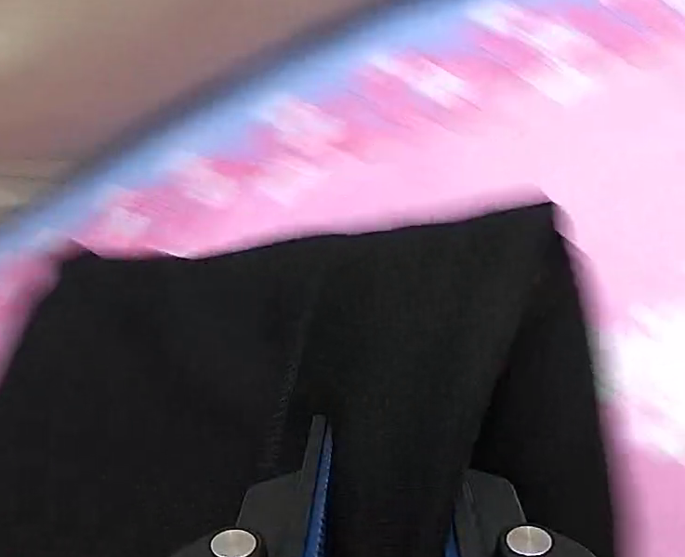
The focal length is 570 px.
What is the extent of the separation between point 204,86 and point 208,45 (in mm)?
49

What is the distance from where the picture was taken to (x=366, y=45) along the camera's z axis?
1.492 ft

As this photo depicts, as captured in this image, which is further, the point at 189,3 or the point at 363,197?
the point at 189,3

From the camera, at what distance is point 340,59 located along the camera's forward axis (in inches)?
18.00

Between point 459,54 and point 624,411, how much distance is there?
28.8cm

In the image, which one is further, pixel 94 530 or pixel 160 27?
pixel 160 27

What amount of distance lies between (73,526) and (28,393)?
93 mm

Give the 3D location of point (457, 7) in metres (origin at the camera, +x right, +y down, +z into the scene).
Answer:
(0.092, -0.223, 0.431)

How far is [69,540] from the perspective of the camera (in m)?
0.186

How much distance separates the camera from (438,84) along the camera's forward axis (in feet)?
1.219

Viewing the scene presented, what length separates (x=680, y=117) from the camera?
264 mm

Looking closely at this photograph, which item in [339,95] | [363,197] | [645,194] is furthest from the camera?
[339,95]

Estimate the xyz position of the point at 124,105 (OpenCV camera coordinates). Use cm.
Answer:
(-22.4, -17.6, 54.0)

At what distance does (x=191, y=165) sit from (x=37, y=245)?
22.7 centimetres

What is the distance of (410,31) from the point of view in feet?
1.437

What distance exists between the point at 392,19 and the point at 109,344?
0.368 meters

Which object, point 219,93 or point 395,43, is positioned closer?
point 395,43

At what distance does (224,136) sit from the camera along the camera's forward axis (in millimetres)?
470

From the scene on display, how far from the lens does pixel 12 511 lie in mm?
207

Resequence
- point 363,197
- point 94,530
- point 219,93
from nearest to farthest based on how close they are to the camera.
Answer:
point 94,530 < point 363,197 < point 219,93

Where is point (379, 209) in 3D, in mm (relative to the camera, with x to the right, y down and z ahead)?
(20, -37, 311)

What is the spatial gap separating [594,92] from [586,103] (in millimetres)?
12

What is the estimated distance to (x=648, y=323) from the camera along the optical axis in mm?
208
